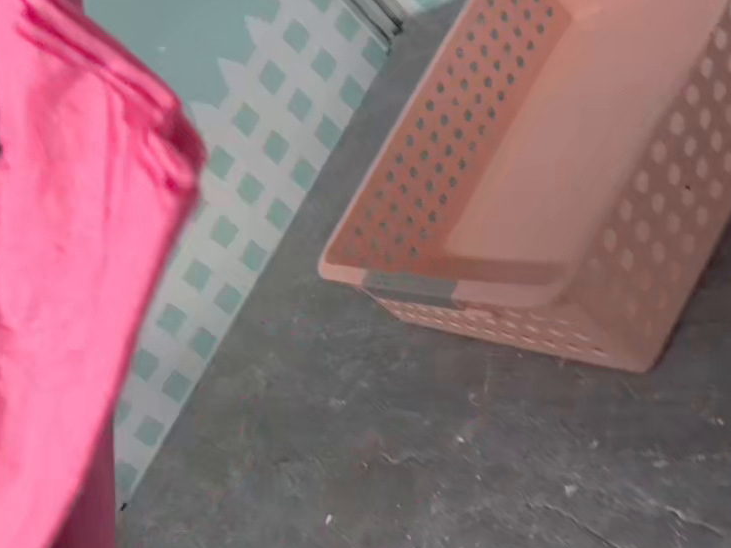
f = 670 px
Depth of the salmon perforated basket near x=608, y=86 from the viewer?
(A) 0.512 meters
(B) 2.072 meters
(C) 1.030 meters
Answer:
A
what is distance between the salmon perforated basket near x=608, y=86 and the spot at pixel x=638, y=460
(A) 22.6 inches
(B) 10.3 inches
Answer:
B
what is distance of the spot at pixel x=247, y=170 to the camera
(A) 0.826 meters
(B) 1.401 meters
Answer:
A
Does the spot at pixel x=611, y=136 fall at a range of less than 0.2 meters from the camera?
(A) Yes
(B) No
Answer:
B
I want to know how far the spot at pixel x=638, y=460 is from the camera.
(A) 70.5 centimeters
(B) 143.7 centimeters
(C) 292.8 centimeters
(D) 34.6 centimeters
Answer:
D
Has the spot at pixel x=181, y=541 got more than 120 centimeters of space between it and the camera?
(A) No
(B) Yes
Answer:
A
